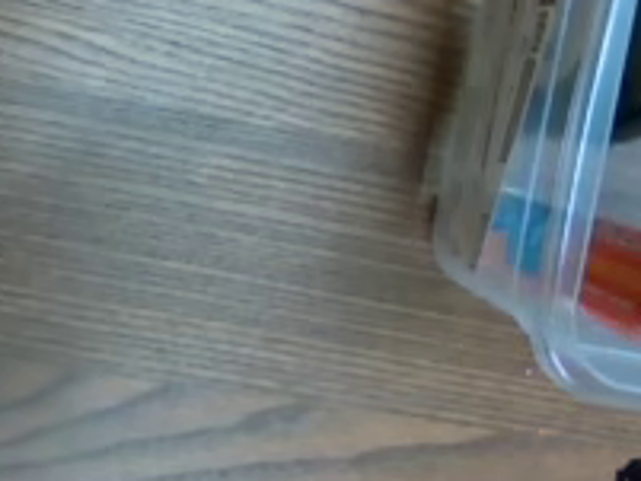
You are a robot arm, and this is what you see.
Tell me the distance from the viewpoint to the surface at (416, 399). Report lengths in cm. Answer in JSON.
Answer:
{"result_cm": 37.9}
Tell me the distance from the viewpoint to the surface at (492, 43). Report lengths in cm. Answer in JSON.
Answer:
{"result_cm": 33.9}
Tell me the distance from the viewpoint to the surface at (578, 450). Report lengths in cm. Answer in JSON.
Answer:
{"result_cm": 40.2}
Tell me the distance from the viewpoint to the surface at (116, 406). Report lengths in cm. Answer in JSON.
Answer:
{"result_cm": 34.6}
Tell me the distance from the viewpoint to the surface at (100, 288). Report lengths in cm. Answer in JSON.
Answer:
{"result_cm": 33.7}
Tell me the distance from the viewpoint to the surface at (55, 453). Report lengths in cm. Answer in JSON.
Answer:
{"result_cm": 34.2}
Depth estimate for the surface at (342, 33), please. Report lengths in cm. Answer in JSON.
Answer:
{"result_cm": 34.8}
